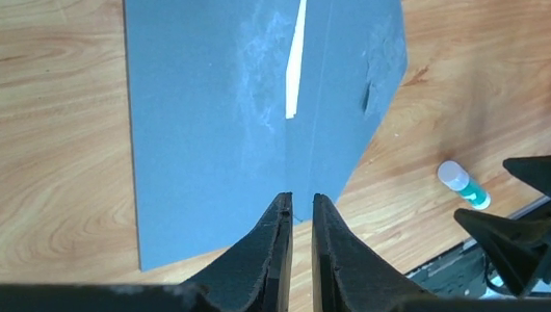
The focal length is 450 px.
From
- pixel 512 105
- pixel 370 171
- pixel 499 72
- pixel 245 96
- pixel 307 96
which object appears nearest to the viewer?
pixel 245 96

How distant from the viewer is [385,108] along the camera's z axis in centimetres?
28.8

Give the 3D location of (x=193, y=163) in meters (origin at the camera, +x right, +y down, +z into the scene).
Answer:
(-0.043, 0.004, 0.242)

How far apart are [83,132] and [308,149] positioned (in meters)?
0.13

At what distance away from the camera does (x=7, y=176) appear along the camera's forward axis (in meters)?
0.20

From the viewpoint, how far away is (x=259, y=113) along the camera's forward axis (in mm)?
249

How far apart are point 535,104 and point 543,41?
0.07 meters

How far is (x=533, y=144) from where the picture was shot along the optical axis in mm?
456

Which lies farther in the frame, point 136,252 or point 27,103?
point 136,252

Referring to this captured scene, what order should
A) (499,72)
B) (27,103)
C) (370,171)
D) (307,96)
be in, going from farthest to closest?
(499,72) > (370,171) > (307,96) > (27,103)

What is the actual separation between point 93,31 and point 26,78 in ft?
0.10

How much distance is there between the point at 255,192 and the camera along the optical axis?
10.80 inches

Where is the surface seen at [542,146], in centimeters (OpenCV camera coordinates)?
(29.0, -1.1, 46.8)

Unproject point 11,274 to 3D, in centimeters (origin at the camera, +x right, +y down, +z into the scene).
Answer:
(-12.3, 5.5, 21.8)

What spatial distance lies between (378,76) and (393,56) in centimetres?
1.5

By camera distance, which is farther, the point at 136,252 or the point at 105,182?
the point at 136,252

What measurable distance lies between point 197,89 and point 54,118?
6.4 centimetres

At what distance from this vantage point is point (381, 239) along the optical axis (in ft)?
1.23

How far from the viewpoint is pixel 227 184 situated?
260mm

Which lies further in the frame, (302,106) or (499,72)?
(499,72)

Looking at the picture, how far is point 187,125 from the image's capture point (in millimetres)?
230

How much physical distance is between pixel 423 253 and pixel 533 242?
0.479 feet

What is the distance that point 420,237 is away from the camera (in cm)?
41.3
